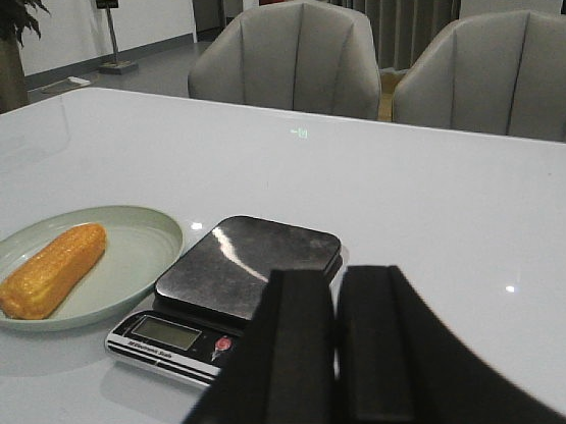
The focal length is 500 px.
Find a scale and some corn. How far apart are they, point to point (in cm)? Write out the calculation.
Scale: pixel (182, 333), depth ≈ 40.6 cm
Corn: pixel (44, 280), depth ≈ 45.0 cm
Difference across the image ≈ 13.8 cm
Depth difference = 45.0 - 40.6 = 4.4 cm
Distance = sqrt(difference across the image^2 + depth difference^2) = sqrt(13.8^2 + 4.4^2) = 14.5 cm
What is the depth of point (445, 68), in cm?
112.1
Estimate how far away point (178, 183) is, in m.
0.704
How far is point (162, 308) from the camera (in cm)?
43.3
